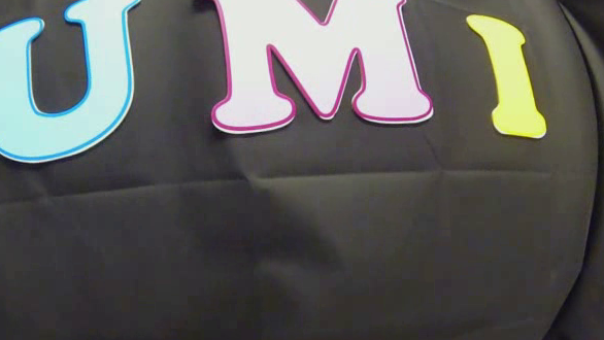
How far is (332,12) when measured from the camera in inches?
19.00

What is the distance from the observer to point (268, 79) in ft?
1.532

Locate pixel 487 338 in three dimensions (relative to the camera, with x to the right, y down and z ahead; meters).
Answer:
(0.439, 0.383, 0.580)

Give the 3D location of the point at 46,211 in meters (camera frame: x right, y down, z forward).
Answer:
(-0.381, 0.055, 0.402)

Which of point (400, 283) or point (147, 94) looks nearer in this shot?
point (147, 94)

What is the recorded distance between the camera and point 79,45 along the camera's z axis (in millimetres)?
405

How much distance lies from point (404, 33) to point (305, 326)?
1.897ft

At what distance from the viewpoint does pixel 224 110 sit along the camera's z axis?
455mm

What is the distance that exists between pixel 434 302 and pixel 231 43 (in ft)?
1.930

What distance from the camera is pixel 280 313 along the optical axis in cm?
48.1

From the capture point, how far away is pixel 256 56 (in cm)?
46.2

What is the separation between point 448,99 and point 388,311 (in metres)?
0.424

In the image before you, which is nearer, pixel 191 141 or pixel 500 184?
pixel 191 141

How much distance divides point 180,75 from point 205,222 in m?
0.244

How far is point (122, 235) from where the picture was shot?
1.411 ft

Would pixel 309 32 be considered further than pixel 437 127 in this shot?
No

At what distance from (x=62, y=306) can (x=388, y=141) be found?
24.01 inches

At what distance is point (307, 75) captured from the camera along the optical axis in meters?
0.478

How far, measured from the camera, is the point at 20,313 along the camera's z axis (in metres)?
0.384

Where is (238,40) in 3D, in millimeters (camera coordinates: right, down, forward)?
(-80, -220, 455)

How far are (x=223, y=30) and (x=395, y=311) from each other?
58.0cm
